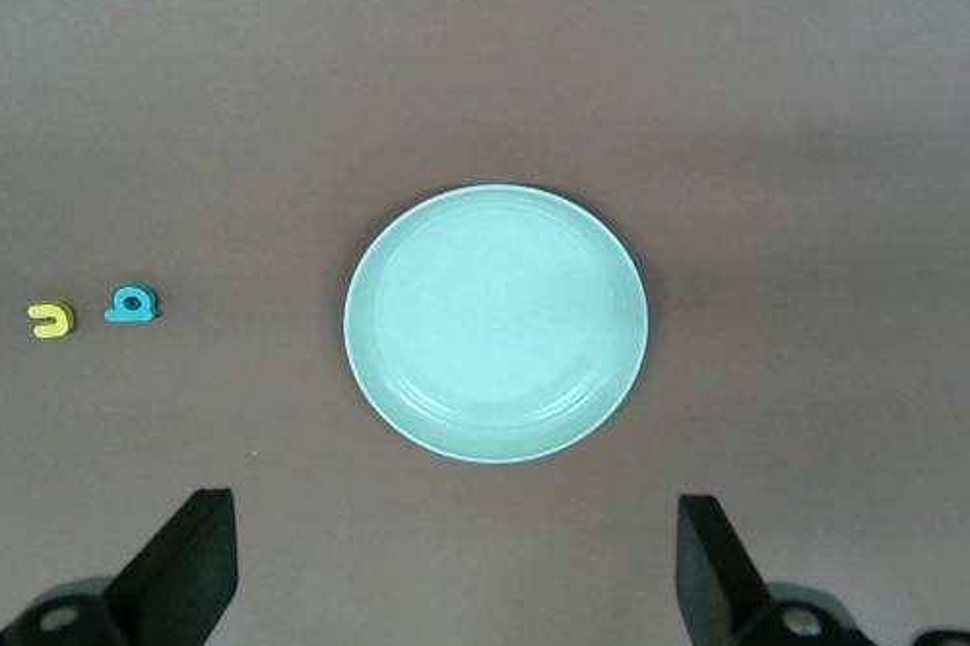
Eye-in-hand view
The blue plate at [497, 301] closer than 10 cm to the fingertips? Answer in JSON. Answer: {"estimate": false}
